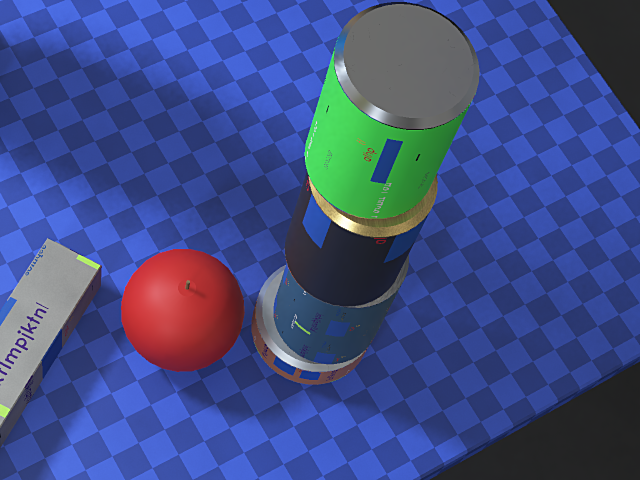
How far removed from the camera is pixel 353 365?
1040 millimetres

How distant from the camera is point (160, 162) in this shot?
1.104 metres

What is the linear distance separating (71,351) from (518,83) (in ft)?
1.361

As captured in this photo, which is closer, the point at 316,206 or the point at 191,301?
the point at 316,206

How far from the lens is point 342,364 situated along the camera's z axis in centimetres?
102.3

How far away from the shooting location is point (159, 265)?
99.2 centimetres

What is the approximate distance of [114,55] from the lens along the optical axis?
1136mm

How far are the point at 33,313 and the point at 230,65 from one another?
267 millimetres

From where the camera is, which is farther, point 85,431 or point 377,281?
point 85,431

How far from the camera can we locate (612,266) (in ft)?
3.693

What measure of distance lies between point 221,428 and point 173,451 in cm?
3.7

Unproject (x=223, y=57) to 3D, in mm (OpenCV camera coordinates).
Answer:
(-75, -141, 1150)

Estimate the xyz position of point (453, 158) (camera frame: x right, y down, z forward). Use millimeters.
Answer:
(103, -63, 1144)

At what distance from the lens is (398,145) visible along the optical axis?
0.741 meters

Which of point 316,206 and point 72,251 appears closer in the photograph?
point 316,206

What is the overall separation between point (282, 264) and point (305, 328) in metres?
0.120

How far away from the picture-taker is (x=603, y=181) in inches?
45.51
